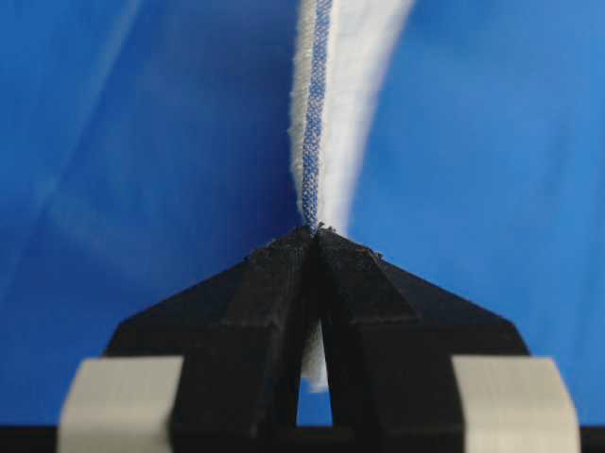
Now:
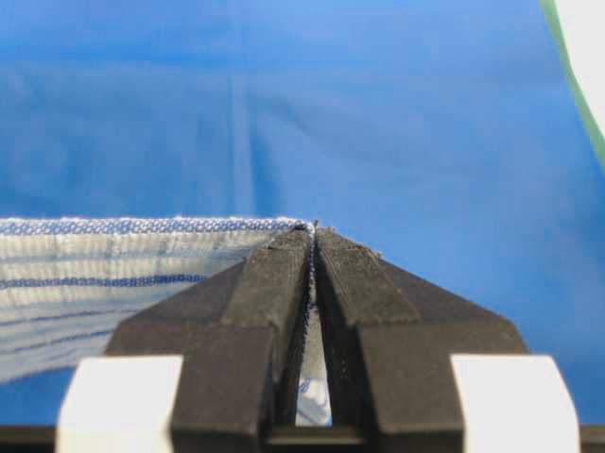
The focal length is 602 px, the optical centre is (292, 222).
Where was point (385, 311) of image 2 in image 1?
on the gripper
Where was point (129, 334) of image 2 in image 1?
on the gripper
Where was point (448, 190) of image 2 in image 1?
out of view
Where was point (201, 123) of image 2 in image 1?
out of view
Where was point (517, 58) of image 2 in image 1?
out of view
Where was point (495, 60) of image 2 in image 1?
out of view
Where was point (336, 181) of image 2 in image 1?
out of view
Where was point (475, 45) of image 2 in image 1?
out of view
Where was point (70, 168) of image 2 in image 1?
out of view
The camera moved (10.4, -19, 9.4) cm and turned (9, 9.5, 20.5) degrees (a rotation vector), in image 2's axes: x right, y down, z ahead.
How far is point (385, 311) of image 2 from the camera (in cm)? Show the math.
Match in image 1: it moves with the camera, so can't triangulate
Depth ≈ 8.5 cm
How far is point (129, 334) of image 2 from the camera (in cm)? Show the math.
Match in image 1: it moves with the camera, so can't triangulate
Depth ≈ 7.8 cm
